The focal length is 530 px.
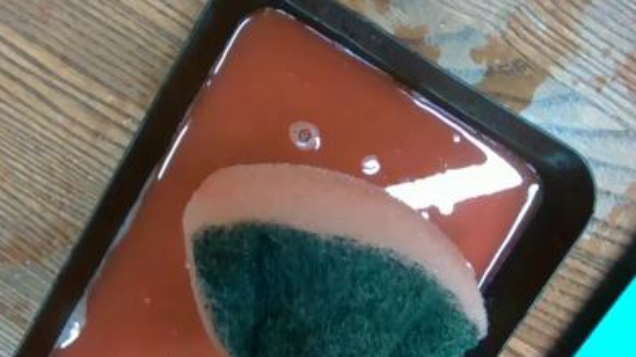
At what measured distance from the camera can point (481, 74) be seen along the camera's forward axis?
0.885ft

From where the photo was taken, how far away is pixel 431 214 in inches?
10.56

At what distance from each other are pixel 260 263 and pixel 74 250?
19.8cm

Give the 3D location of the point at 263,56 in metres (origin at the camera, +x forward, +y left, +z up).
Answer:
(0.262, 0.027, 0.059)

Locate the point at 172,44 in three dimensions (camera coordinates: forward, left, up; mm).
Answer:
(264, 72, 66)

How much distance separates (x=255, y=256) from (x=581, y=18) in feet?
0.81

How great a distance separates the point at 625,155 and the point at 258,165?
184mm

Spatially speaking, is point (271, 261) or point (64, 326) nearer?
point (271, 261)

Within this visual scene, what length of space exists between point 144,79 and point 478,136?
6.61 inches

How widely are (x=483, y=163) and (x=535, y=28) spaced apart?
7.1 centimetres

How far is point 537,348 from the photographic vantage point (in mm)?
276

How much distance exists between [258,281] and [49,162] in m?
0.22

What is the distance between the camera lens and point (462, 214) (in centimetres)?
26.9

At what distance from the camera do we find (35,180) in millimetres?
263

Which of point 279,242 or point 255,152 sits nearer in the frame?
point 279,242

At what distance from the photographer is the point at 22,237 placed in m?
0.26

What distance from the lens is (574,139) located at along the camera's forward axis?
27.3 centimetres

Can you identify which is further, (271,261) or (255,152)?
(255,152)

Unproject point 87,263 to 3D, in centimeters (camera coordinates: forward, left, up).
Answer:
(25.7, 11.5, -4.2)

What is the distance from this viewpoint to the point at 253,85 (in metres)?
0.26

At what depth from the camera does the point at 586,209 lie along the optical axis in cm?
23.3
